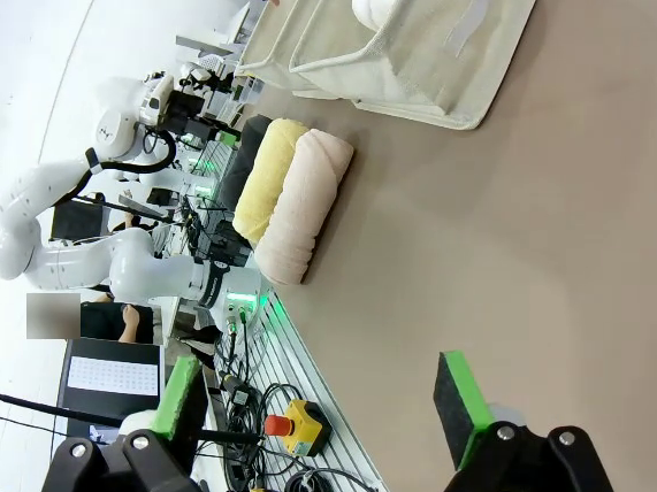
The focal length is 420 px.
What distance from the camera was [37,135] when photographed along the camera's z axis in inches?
146.46

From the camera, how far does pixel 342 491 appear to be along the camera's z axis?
1.906 feet

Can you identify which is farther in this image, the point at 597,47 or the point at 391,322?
the point at 391,322

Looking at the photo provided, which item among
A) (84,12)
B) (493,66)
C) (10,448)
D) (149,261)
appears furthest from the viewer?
(84,12)

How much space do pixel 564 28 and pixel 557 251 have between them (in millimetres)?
202

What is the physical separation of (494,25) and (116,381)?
53.45 inches

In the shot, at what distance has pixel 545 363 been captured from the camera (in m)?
0.249

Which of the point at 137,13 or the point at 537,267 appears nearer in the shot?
the point at 537,267

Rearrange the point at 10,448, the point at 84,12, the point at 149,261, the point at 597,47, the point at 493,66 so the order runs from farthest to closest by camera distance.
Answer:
1. the point at 84,12
2. the point at 10,448
3. the point at 149,261
4. the point at 493,66
5. the point at 597,47

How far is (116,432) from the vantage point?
103.3 cm

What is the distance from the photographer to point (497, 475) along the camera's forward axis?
0.268 feet

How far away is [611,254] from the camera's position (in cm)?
22.6

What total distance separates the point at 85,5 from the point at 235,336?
429.0cm

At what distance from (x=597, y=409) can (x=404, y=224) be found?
0.882 ft

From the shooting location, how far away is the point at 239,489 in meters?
0.889

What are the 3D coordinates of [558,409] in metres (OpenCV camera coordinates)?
(0.151, 0.106, 0.229)

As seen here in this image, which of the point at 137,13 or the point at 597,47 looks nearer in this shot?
the point at 597,47

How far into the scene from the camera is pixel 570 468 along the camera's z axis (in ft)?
0.260

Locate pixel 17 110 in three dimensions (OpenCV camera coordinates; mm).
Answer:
(-3425, -1519, 3511)

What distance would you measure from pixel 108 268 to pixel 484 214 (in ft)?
2.926

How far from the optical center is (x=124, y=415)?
1091mm

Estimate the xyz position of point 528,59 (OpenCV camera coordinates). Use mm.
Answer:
(182, -171, 323)

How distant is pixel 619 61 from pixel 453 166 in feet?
0.615
